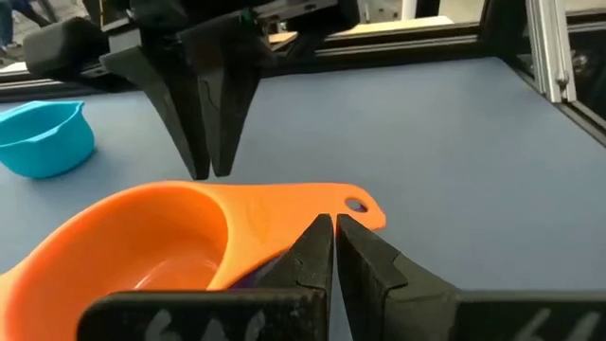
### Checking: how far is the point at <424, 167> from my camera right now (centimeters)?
~21.2 centimeters

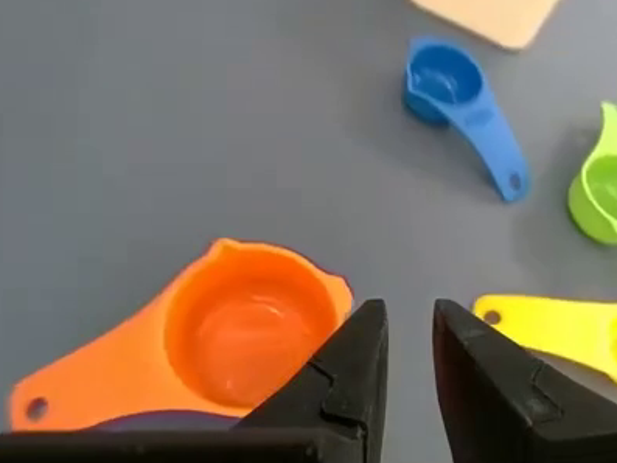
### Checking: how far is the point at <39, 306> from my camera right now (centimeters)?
~29.0 centimeters

